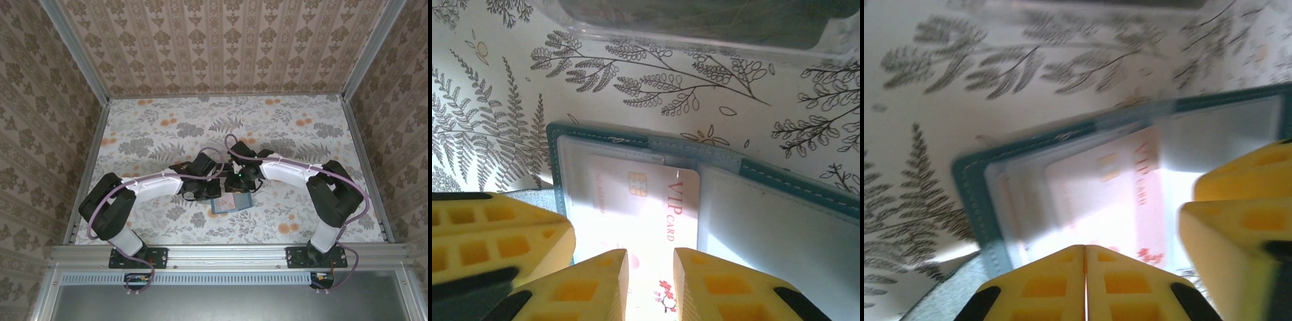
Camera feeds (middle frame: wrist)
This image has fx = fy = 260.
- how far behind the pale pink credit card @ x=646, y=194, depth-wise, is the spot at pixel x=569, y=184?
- My estimate is 2.3cm.
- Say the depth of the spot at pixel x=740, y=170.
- Its depth is about 10.0cm.
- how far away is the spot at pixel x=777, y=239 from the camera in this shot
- It's 10.1cm away.
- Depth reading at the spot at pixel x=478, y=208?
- Roughly 10.2cm from the viewpoint.
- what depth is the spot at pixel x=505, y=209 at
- Depth: 10.9cm.
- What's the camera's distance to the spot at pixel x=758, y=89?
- The spot at pixel x=758, y=89 sits about 9.2cm away.
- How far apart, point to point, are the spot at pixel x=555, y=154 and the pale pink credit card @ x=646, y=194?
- approx 5.5cm
